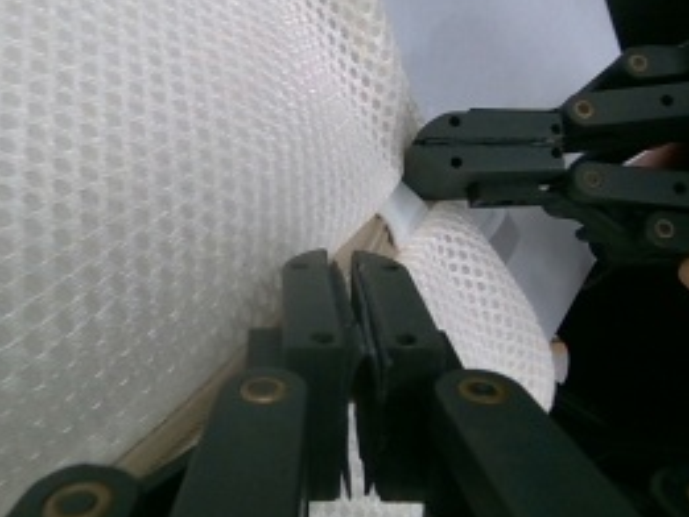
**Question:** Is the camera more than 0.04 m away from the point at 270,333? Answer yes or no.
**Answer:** yes

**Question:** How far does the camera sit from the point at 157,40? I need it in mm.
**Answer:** 111 mm

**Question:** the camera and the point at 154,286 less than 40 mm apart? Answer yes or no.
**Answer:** no

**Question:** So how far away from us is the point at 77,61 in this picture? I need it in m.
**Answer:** 0.099 m

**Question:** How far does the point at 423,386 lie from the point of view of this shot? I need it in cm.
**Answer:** 7.8 cm

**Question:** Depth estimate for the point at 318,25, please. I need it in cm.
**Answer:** 14.3 cm

